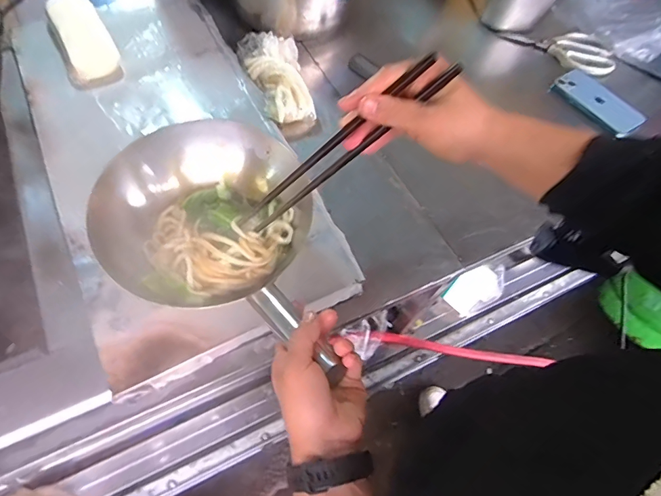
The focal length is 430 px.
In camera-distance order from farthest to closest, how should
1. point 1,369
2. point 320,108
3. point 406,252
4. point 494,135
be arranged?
point 320,108, point 406,252, point 1,369, point 494,135

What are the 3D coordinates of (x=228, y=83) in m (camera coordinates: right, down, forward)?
(-0.166, -0.267, 0.676)

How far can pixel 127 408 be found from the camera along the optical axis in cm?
43.5

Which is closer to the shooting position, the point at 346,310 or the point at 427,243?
the point at 346,310

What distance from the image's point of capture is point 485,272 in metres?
0.843

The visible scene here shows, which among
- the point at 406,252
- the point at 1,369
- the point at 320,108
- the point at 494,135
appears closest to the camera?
the point at 494,135

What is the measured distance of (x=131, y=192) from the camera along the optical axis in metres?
0.450

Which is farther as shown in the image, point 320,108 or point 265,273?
point 320,108

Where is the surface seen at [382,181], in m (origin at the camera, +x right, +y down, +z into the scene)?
(0.073, -0.096, 0.622)

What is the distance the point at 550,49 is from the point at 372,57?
1.252 feet

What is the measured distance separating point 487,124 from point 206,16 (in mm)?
604

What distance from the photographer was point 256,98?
0.665 metres

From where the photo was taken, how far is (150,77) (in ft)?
2.143

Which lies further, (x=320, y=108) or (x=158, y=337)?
(x=320, y=108)

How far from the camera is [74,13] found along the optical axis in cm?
64.7

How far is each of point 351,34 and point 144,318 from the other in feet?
2.779

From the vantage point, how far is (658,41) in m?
0.788

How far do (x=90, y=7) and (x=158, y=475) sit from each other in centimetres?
76.1

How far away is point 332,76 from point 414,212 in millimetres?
291

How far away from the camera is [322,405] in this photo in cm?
32.9

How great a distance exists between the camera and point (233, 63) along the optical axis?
27.11 inches

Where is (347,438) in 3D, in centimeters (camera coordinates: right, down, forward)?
(1.2, 14.4, 32.5)

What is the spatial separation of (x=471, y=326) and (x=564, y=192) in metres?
0.505
